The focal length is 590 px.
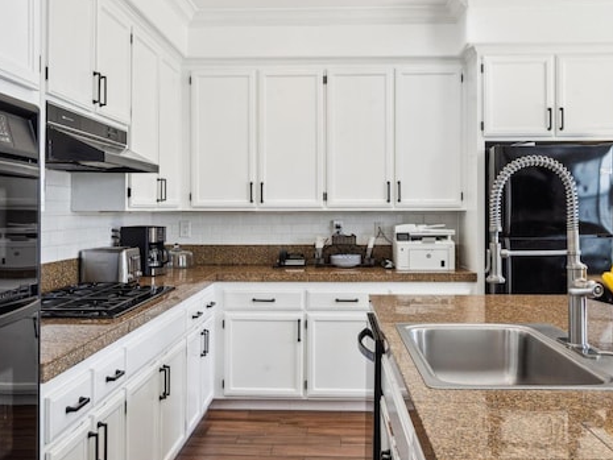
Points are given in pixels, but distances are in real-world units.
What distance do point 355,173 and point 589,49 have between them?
165 cm

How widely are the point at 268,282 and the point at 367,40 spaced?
5.70 feet

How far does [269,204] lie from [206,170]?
49 centimetres

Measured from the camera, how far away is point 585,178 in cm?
344

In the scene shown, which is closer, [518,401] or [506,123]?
[518,401]

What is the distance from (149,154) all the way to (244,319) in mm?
1179

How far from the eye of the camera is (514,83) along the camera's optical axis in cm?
367

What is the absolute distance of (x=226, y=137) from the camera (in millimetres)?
4024

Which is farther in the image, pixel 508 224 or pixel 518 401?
pixel 508 224

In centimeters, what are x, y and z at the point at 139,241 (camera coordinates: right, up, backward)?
(-100, -7, -352)

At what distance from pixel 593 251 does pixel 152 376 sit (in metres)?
2.58

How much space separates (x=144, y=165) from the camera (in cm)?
289

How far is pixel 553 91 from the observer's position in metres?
3.65

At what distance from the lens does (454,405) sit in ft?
3.83

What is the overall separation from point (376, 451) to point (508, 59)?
2.61 meters

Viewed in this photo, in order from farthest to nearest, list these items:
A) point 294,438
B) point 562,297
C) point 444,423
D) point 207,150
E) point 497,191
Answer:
point 207,150 > point 294,438 > point 562,297 > point 497,191 > point 444,423

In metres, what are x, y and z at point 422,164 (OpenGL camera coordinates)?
(0.78, 0.44, -3.96)

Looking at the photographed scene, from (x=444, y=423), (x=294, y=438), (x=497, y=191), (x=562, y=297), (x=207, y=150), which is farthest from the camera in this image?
(x=207, y=150)

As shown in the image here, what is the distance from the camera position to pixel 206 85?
4013 mm

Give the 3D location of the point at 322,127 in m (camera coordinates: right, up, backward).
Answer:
(0.11, 0.70, -3.98)

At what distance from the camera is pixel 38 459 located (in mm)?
1415

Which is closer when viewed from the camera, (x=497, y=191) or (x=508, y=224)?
(x=497, y=191)

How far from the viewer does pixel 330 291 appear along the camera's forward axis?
3718mm
